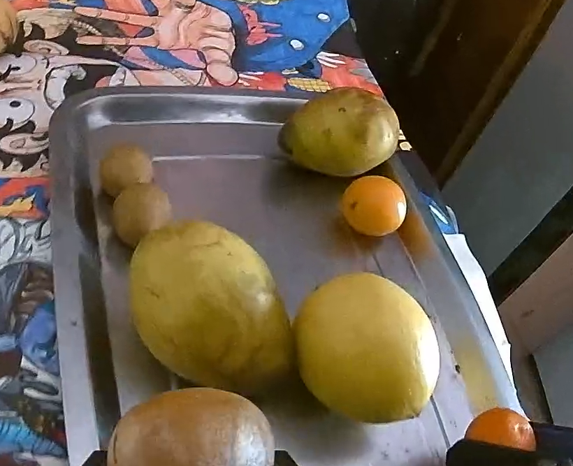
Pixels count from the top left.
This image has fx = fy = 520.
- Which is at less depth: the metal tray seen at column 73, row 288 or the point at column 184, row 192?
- the metal tray seen at column 73, row 288
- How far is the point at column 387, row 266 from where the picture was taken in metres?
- approx. 0.28 m
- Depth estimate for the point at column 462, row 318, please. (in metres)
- approx. 0.26 m
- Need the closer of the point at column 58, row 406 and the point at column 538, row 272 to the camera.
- the point at column 58, row 406
